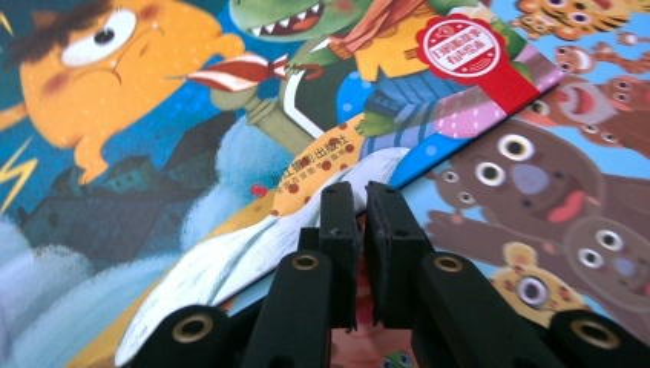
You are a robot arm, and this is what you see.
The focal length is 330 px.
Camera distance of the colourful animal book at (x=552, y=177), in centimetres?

Roughly 11.6 cm from the viewpoint.

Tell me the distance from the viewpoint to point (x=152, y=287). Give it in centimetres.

Point (x=152, y=287) sits about 9.0 cm away.

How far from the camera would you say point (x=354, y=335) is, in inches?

3.8 in, roughly.

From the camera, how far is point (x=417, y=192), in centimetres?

11.6 cm or so.

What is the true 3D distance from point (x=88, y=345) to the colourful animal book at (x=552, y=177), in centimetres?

Straight line: 15.0 cm.

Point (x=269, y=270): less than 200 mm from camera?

Yes

